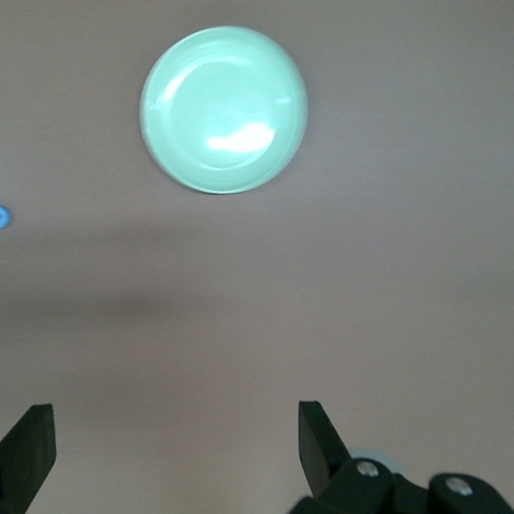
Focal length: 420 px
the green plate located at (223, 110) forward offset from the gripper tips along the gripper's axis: 39 cm
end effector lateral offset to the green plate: 4 cm to the right
